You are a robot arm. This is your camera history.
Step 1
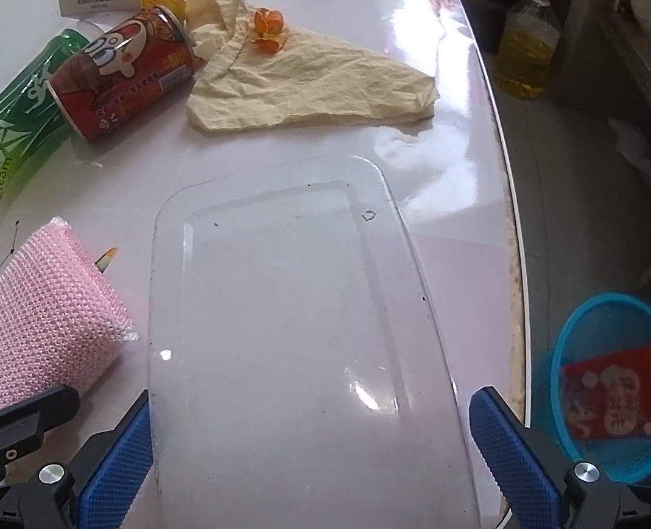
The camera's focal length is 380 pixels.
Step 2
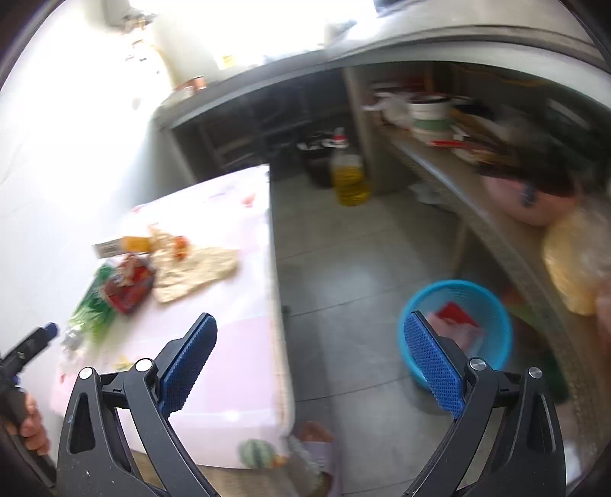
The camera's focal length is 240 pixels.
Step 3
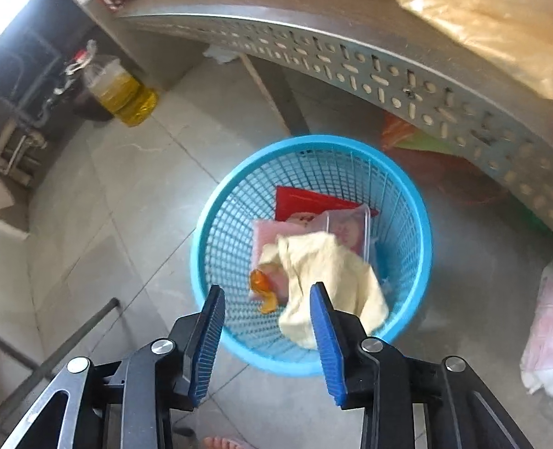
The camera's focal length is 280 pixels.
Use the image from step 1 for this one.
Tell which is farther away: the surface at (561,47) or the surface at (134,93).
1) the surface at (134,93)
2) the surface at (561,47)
2) the surface at (561,47)
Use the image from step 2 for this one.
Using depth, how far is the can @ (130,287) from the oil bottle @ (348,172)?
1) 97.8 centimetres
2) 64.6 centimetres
1) 97.8 centimetres
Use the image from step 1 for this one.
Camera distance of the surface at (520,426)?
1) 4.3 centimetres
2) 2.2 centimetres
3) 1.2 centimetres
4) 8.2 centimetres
4) 8.2 centimetres
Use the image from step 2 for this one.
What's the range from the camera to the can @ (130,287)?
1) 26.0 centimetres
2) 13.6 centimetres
1) 26.0 centimetres
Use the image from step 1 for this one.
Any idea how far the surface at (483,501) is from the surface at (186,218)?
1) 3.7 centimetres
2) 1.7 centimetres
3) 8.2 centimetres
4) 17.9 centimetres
4) 17.9 centimetres
